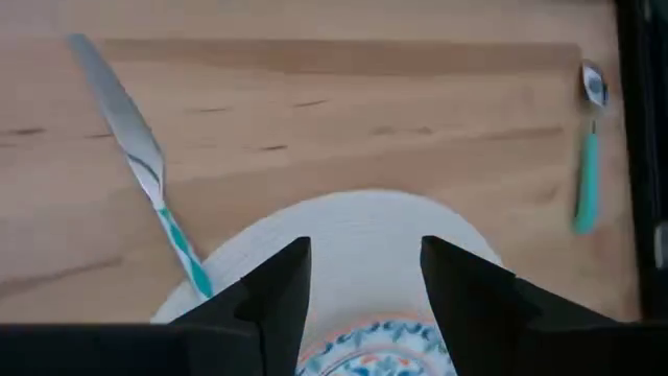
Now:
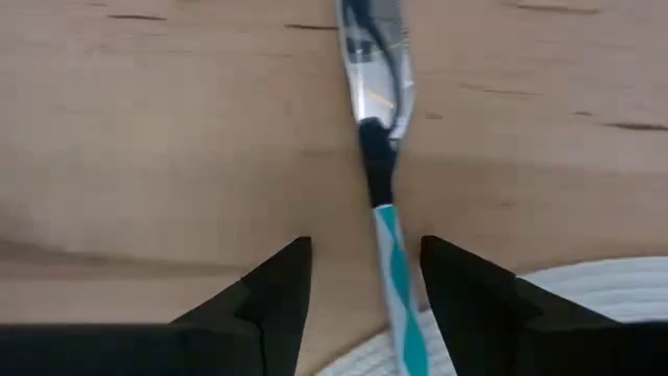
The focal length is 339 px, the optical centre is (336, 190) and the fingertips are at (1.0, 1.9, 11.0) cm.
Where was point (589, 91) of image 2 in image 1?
[246, 137]
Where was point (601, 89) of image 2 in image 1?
[251, 135]
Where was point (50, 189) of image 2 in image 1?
out of view
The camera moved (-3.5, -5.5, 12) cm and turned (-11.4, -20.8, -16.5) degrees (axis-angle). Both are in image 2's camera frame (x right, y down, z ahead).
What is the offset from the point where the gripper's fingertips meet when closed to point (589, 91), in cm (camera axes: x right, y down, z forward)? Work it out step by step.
Match in image 1: (246, 137)
Lens distortion: small
Without the rotation = (246, 137) rotated by (11.4, 20.8, 16.5) degrees = (398, 60)
Shift in x = 398 - 589 = -191 px
Pixels from centre = 398 - 336 = 62 px
Depth = (focal length * move right - pixels from centre * move ahead) / shift = (339 * (-3.5) - 62 * 12) / (-191) = (-1186.5 - 744) / (-191) = -1930.5 / (-191) = 10.1 cm
Right of the camera = (x - centre x) * depth / focal length = (589 - 336) * 10.1 / 339 = 7.5 cm
Down from the camera = (y - centre y) * depth / focal length = (91 - 190) * 10.1 / 339 = -2.9 cm
From the fingertips = (right, down, depth) - fingertips = (7.5, -2.9, 10.1) - (1.0, 1.9, 11.0) = (6.5, -4.8, -0.9) cm
If I closed now, would that point be between the fingertips? no
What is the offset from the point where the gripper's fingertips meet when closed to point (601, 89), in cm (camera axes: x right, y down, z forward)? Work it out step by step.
Match in image 1: (251, 135)
Lens distortion: small
Without the rotation = (251, 135) rotated by (11.4, 20.8, 16.5) degrees = (403, 59)
Shift in x = 403 - 601 = -198 px
Pixels from centre = 403 - 336 = 67 px
Depth = (focal length * move right - pixels from centre * move ahead) / shift = (339 * (-3.5) - 67 * 12) / (-198) = (-1186.5 - 804) / (-198) = -1990.5 / (-198) = 10.1 cm
Right of the camera = (x - centre x) * depth / focal length = (601 - 336) * 10.1 / 339 = 7.9 cm
Down from the camera = (y - centre y) * depth / focal length = (89 - 190) * 10.1 / 339 = -3.0 cm
From the fingertips = (right, down, depth) - fingertips = (7.9, -3.0, 10.1) - (1.0, 1.9, 11.0) = (6.9, -4.9, -0.9) cm
If I closed now, would that point be between the fingertips? no
